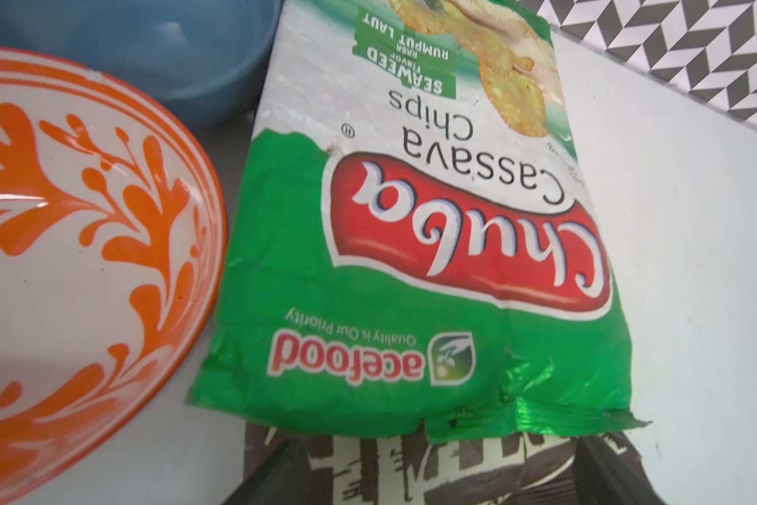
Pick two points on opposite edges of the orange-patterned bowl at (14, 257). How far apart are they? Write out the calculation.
True size ~ 12.6 cm
Edges: (49, 57), (49, 478)
Size in pixels = 478 - 57 = 421 px
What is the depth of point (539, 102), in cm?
21.9
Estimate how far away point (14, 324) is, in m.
0.13
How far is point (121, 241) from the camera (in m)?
0.14
